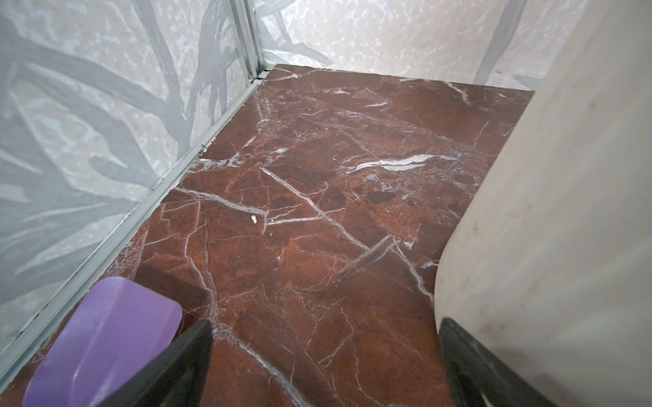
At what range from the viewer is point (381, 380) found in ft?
0.458

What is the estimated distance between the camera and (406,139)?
10.66 inches

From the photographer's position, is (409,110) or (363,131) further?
(409,110)

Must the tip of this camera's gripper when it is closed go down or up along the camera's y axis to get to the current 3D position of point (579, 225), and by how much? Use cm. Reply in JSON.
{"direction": "up", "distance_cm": 4.5}

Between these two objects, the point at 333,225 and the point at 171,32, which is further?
the point at 171,32

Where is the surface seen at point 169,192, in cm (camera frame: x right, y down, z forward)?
(-15.8, -1.0, 23.2)

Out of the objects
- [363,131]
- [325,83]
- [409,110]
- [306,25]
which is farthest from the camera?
[306,25]

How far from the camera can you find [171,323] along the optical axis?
140mm

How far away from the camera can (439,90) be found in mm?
334

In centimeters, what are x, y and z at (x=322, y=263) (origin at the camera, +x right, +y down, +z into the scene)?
(-0.2, 4.6, 18.4)

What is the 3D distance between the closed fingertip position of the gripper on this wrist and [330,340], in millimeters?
69

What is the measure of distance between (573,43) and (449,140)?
20.9cm

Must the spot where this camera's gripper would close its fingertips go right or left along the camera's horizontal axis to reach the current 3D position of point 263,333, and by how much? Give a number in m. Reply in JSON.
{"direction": "left", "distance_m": 0.041}

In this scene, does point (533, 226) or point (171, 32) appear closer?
point (533, 226)

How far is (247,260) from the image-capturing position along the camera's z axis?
0.615ft

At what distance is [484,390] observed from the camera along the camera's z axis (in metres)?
0.067

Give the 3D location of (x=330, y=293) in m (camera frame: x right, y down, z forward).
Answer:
(0.004, 0.064, 0.170)

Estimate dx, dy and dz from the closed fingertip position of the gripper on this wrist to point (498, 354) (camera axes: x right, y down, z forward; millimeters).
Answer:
(69, 5, -4)

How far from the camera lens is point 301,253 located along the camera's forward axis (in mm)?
190

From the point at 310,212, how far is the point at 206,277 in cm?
9.9

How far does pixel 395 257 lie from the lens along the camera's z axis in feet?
0.609

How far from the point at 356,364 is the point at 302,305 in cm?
5.0

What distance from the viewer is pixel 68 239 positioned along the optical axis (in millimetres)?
227

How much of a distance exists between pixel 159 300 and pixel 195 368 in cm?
8.9

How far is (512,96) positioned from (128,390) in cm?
44.8

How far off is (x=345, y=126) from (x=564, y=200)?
0.805 feet

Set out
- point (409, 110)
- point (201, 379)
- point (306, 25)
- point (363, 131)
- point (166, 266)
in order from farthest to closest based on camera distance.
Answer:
point (306, 25)
point (409, 110)
point (363, 131)
point (166, 266)
point (201, 379)
